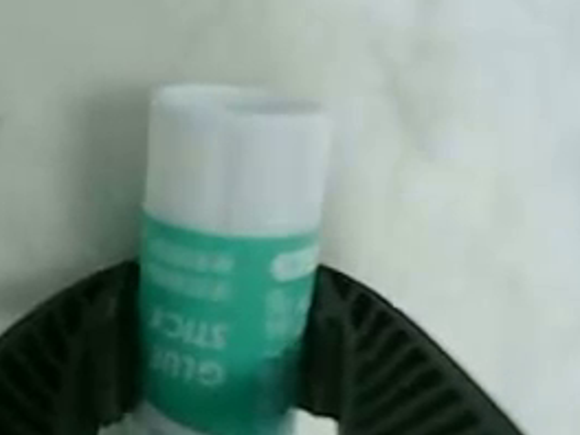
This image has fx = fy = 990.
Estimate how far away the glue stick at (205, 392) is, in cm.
13.1
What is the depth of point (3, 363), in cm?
11.0
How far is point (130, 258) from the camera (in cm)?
13.7
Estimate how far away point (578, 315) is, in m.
0.15
